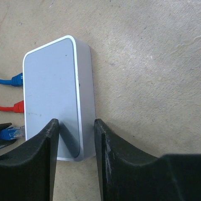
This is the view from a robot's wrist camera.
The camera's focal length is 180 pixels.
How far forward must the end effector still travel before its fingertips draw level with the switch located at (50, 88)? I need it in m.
about 0.036 meters
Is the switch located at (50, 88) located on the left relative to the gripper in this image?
yes
